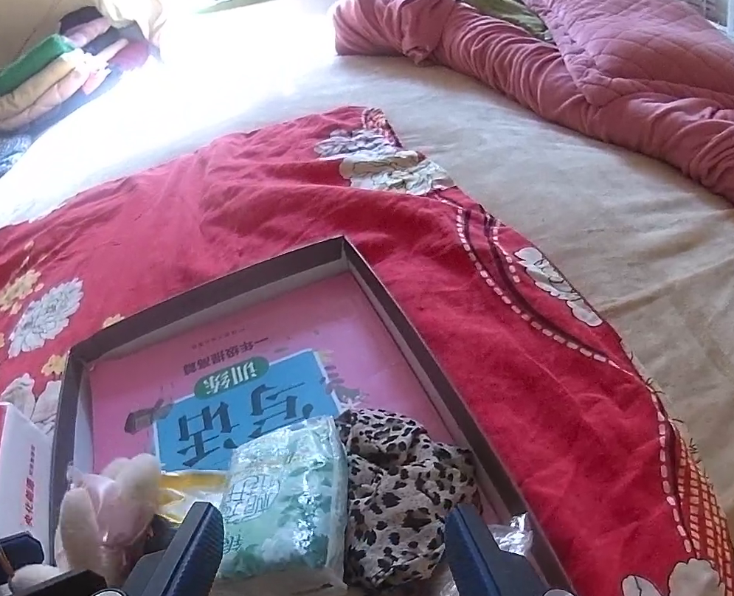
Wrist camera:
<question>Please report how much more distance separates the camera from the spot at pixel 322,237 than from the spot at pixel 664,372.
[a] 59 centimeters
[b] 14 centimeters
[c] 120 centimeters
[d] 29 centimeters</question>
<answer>b</answer>
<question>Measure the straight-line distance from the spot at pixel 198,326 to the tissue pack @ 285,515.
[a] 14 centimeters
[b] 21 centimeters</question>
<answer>b</answer>
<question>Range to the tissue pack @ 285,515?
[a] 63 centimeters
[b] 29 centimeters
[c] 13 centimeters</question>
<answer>c</answer>
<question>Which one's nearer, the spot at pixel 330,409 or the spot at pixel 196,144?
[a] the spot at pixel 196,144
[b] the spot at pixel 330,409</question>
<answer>b</answer>
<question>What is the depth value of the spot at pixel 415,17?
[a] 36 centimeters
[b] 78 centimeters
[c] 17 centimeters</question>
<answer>b</answer>
